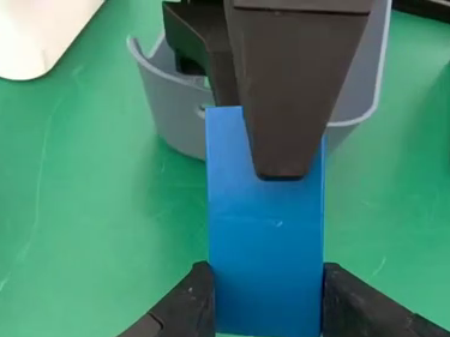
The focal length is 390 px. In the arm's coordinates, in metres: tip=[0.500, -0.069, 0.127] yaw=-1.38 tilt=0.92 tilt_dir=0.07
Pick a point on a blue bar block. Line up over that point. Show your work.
Blue bar block: pixel (262, 240)
Spot straight below the gripper: (263, 287)
Error right in the image ≈ -0.004 m
Error up in the image ≈ 0.006 m
Image right, in the arm's axes = (cos(yaw), sin(yaw)) = (cos(-1.38), sin(-1.38)) = (0.190, -0.982)
Image up, in the arm's axes = (-sin(yaw), cos(yaw)) = (0.982, 0.190)
Move = error right · image right + error up · image up = -0.004 · (0.190, -0.982) + 0.006 · (0.982, 0.190) = (0.005, 0.005) m
Target = tip + move = (0.500, -0.069) + (0.005, 0.005) = (0.505, -0.064) m
Length of the move = √(0.005² + 0.005²) = 0.007 m
Lined up already (within 0.02 m)? 0.007 < 0.02, so yes
